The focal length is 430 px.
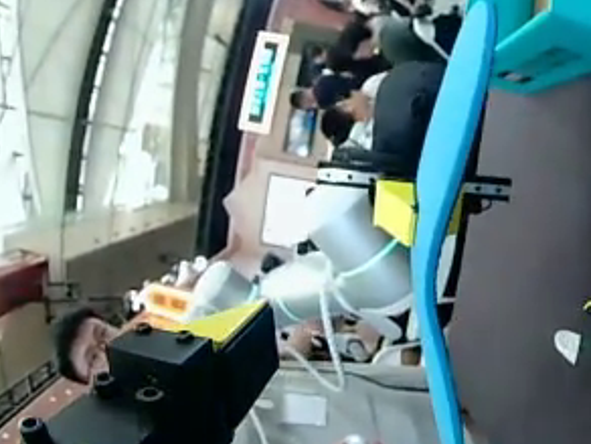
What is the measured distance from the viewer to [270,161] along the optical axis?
7.430 metres

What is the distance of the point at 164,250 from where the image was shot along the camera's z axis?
25.224 ft

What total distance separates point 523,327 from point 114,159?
684.2 centimetres

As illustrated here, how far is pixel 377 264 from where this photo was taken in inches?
18.46

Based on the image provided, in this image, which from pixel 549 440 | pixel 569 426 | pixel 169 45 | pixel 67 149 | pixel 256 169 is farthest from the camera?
pixel 256 169

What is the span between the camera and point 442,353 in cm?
18.5

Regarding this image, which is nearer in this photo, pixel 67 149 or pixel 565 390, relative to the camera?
pixel 565 390

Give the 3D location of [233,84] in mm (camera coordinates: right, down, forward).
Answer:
(-1183, -2361, 7296)

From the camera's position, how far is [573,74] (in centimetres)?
47.0

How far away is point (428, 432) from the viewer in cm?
87.6

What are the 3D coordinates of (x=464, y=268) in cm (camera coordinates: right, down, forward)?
(38.3, 11.5, 92.7)

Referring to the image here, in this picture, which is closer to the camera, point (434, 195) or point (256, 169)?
point (434, 195)

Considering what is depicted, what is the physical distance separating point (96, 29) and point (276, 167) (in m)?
3.832

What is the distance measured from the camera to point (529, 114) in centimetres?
64.9

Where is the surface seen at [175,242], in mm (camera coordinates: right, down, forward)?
(-2262, 422, 7741)

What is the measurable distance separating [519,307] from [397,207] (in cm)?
53.4

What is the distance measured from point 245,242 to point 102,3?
4.763 m

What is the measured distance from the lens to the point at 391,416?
91.2cm

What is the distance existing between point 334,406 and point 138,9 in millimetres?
6732

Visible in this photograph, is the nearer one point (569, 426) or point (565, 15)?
point (565, 15)

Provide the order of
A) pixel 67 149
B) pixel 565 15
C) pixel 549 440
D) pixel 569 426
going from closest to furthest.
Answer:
pixel 565 15, pixel 569 426, pixel 549 440, pixel 67 149

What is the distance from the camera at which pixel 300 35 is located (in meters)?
6.680

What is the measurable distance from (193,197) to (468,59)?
8.290 m
